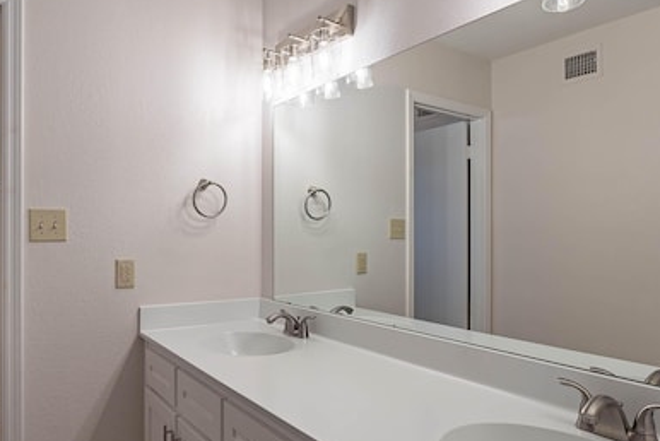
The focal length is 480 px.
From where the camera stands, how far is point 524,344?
4.07 feet

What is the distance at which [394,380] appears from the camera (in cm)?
132

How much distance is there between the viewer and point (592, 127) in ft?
3.78

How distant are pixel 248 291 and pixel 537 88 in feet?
4.84

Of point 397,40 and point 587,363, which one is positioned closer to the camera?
point 587,363

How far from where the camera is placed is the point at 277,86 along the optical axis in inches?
83.2

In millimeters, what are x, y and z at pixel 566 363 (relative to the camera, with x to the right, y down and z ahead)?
(551, 334, 1130)

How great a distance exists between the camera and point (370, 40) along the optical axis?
5.63ft

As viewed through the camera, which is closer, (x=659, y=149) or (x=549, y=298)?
(x=659, y=149)

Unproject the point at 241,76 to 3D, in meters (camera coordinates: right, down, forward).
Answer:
(-0.41, -0.66, 2.20)

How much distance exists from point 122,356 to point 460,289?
1.34 m

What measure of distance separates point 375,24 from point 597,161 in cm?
90

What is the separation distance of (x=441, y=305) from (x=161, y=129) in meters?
1.32

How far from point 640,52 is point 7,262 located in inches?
76.8

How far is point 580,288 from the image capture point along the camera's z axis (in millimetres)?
1167

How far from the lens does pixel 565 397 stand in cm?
110

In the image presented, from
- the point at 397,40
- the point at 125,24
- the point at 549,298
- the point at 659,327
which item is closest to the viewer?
the point at 659,327

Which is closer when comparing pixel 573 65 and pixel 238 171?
pixel 573 65

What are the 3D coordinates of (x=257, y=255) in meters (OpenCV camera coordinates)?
(-0.34, 0.17, 2.23)

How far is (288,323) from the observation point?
1.90 m

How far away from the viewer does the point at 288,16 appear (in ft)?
6.86

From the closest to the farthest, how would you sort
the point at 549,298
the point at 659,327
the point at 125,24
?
the point at 659,327
the point at 549,298
the point at 125,24

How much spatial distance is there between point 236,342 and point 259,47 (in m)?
1.35
